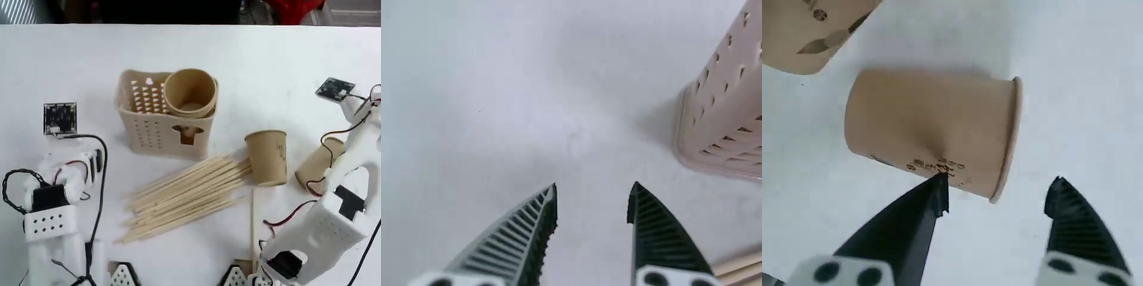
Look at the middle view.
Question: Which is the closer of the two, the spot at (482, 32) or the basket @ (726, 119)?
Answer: basket @ (726, 119)

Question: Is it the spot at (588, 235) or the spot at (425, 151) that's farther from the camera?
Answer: spot at (425, 151)

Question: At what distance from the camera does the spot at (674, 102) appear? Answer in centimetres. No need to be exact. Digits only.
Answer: 20

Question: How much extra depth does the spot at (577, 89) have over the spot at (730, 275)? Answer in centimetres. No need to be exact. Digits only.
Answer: 5

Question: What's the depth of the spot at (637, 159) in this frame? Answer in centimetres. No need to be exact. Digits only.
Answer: 20

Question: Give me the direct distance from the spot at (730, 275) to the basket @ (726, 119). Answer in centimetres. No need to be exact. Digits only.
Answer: 11

